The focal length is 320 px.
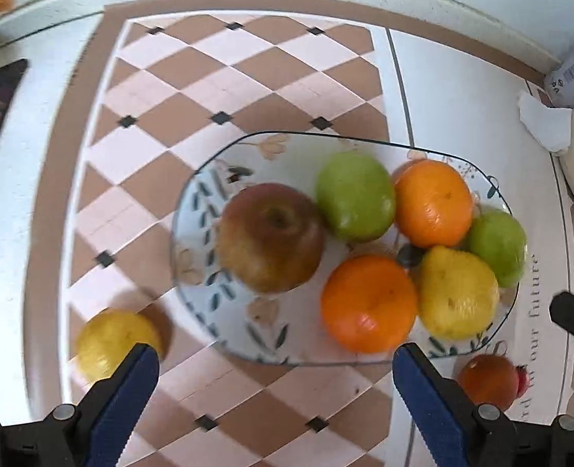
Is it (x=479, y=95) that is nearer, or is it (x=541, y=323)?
(x=541, y=323)

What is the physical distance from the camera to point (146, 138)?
0.24 m

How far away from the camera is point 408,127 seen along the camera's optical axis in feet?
0.87

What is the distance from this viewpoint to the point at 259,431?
20.0cm

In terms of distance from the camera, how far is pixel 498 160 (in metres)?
0.27

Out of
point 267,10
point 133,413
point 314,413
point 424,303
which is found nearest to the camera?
point 133,413

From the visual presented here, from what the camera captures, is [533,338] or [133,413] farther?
[533,338]

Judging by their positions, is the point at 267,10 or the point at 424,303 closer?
the point at 424,303

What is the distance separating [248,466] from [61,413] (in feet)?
0.62

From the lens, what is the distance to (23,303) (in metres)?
0.20

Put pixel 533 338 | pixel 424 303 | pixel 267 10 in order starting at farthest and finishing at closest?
pixel 267 10 > pixel 533 338 > pixel 424 303

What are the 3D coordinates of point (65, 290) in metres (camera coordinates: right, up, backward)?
(-0.177, -0.043, -0.204)

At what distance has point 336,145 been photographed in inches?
8.76

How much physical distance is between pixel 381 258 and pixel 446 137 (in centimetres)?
16.8

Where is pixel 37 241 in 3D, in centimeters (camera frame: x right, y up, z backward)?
(-21.2, -0.2, -20.9)

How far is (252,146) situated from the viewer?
0.718ft

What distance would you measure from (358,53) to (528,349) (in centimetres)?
34.5

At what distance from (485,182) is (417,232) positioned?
99 mm

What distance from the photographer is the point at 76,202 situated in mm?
219

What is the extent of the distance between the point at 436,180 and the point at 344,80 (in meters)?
0.14

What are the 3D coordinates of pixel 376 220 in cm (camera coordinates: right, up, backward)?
(5.4, 0.9, -18.7)

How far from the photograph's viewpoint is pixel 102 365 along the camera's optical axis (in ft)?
0.49

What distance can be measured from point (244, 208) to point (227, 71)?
0.16 meters
